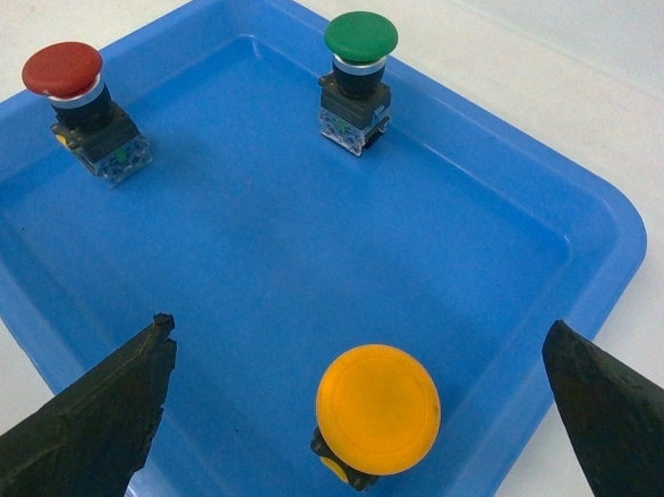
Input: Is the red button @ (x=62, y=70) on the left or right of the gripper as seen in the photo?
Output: Left
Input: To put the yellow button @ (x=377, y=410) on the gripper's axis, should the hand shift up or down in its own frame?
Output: Down
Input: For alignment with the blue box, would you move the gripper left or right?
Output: Right
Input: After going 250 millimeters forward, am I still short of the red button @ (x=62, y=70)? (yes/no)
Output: No
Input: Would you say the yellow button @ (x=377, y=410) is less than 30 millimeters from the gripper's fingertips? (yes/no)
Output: No
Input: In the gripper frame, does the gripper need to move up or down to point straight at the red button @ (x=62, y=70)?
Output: Up
